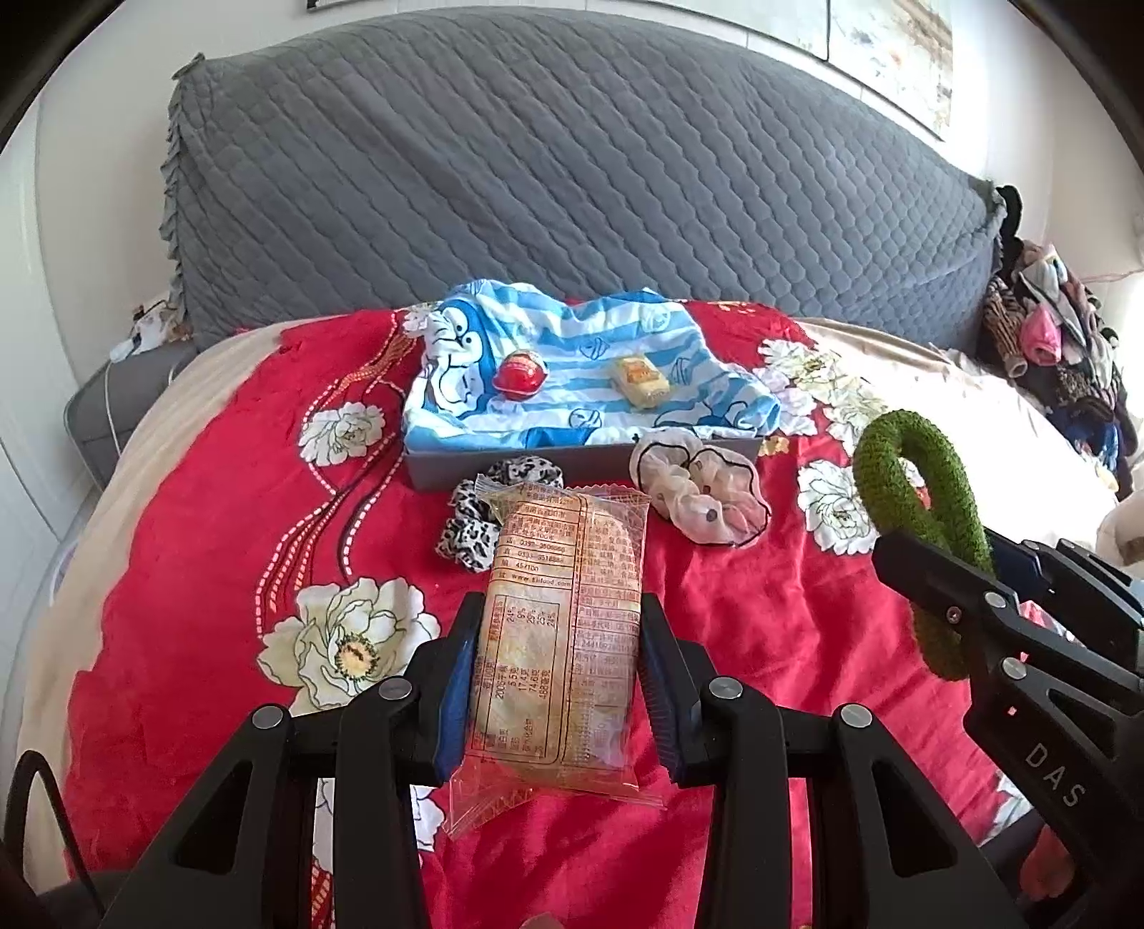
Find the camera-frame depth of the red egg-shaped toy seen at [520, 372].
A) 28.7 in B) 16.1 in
B)

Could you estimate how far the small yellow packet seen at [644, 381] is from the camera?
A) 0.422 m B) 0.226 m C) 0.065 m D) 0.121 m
A)

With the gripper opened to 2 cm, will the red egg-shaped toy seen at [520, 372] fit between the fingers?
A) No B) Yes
A)

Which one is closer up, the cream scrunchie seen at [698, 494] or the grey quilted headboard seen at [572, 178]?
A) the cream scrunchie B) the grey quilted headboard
A)

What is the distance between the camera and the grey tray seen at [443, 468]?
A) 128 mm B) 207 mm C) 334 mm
C)

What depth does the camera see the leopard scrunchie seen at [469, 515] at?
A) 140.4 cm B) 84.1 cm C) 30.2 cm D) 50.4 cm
C)

